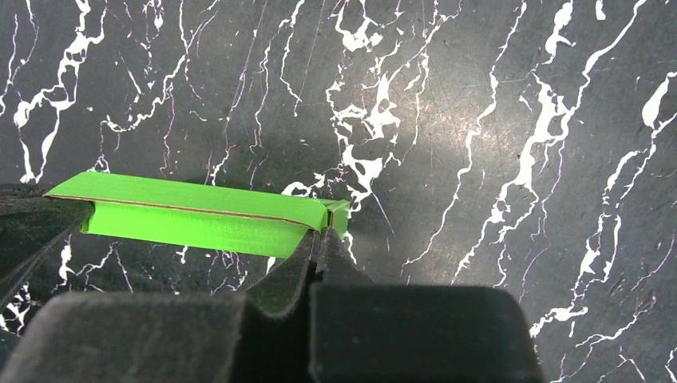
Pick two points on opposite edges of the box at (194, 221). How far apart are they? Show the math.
Physical span: about 3.0 cm
Edges: (192, 247), (199, 184)
Span in pixels = sqrt((199 - 192)^2 + (247 - 184)^2) = 63 px
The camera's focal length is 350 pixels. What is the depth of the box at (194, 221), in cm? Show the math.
Depth = focal length * physical span / span in pixels = 350 * 3.0 / 63 = 16.7 cm
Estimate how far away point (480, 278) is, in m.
0.232
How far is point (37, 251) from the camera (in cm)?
15.1
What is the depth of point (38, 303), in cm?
28.4
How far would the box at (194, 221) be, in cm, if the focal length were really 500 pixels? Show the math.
Depth = focal length * physical span / span in pixels = 500 * 3.0 / 63 = 23.8 cm
